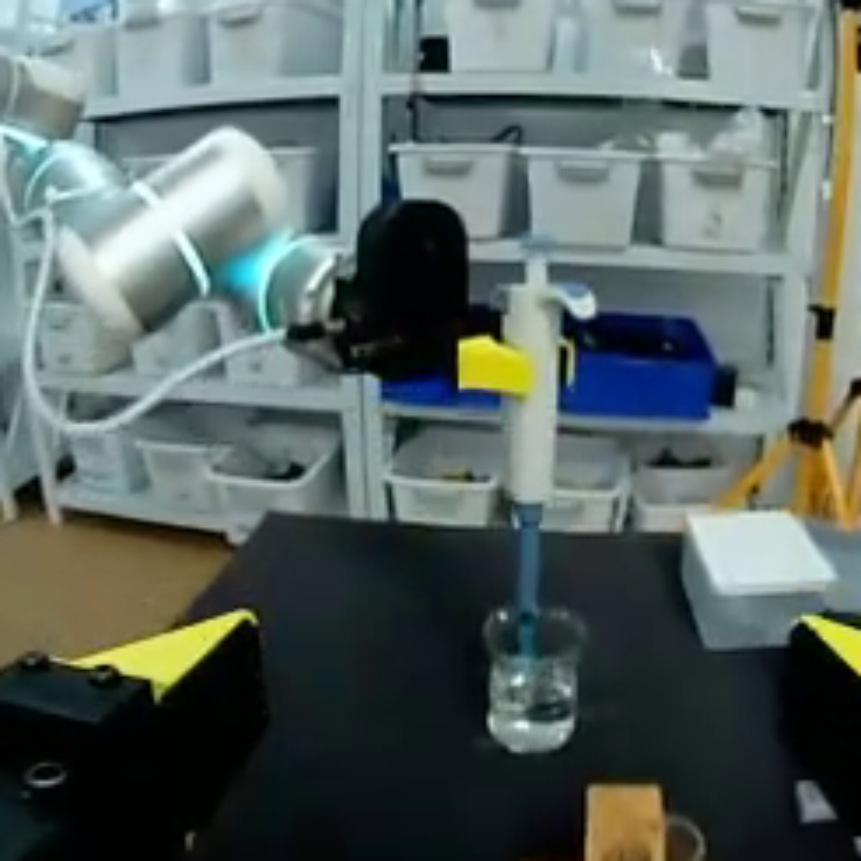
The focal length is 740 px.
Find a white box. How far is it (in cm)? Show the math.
Location: (579, 187)
Edge pixels: (528, 196), (633, 199)
Apparent size = √((633 − 528)² + (199 − 196)²) = 105 px
Actual size ≈ 24.6 cm
Distance = focal length × actual size / apparent size = 740 × 24.6 / 105 = 173.4 cm
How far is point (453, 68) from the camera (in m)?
1.717
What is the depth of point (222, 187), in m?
0.480
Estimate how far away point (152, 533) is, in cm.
216.0
